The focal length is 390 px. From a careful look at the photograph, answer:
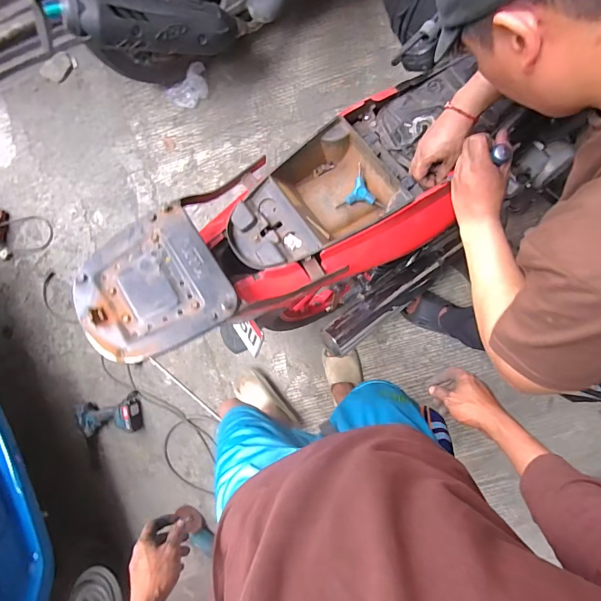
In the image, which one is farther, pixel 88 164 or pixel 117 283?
pixel 88 164

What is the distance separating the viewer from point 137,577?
0.52m

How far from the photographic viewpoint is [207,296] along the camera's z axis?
62.4 cm

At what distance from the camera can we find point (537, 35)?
346 millimetres

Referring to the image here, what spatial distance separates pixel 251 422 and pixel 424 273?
0.66 metres

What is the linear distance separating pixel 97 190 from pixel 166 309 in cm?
120.7

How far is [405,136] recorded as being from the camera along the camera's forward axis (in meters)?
0.77

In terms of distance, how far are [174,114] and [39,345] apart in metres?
1.05

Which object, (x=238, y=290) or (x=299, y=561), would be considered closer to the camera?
(x=299, y=561)

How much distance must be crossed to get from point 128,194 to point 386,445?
4.645 feet

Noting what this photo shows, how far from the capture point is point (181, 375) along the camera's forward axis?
1478mm

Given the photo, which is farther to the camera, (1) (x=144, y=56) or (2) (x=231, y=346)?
(1) (x=144, y=56)

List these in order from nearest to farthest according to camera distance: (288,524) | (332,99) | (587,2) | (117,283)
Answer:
(587,2), (288,524), (117,283), (332,99)

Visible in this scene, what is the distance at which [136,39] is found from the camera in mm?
1063

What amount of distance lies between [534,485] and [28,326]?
1.74m

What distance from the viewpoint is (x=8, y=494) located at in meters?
1.08

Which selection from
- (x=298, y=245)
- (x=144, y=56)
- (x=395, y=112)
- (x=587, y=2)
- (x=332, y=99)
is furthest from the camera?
(x=332, y=99)

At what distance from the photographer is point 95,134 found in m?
1.62

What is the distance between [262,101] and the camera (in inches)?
59.43

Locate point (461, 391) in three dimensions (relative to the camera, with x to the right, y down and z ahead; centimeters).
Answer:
(24.4, 13.9, 59.8)

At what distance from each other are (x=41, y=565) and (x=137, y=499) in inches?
15.54

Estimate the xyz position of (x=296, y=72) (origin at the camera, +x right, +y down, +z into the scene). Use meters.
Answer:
(-0.017, -0.852, 1.493)

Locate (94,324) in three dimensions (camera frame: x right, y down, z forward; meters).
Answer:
(-0.321, 0.038, 0.604)
